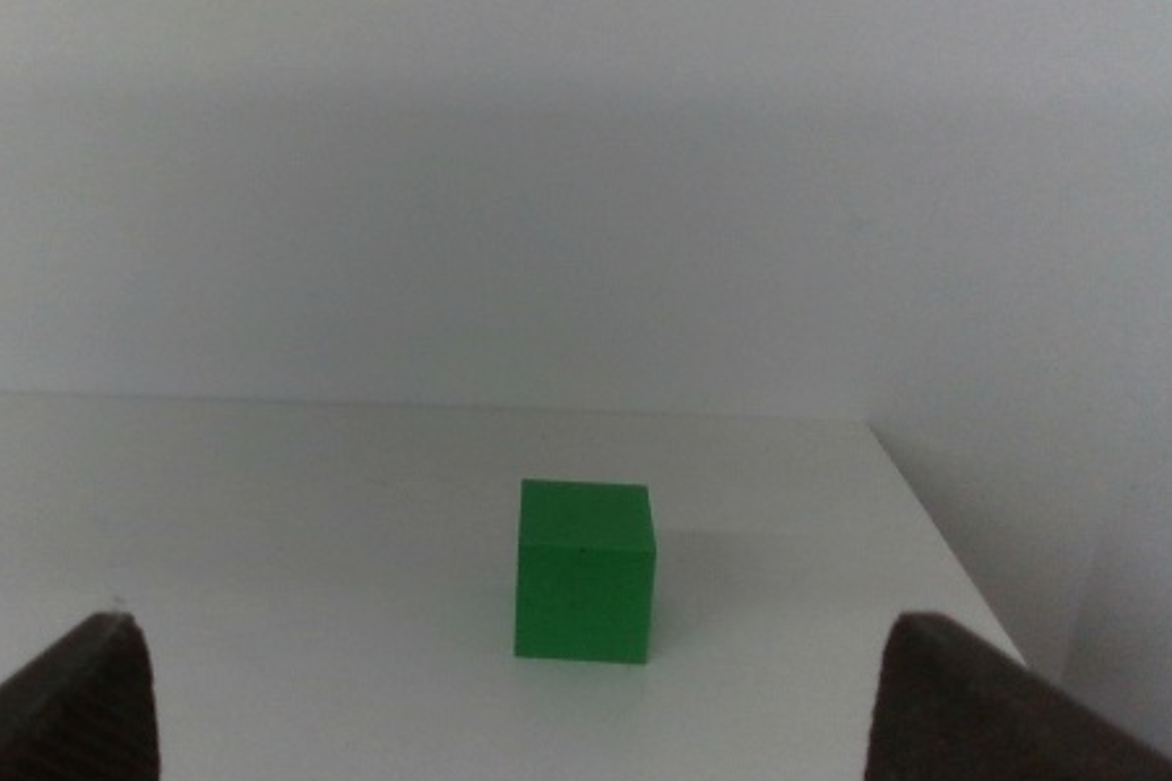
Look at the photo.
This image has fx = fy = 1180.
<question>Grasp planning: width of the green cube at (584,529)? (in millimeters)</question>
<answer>48 mm</answer>
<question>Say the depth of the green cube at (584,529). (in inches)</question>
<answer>17.5 in</answer>
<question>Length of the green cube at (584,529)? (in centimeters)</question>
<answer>6.9 cm</answer>
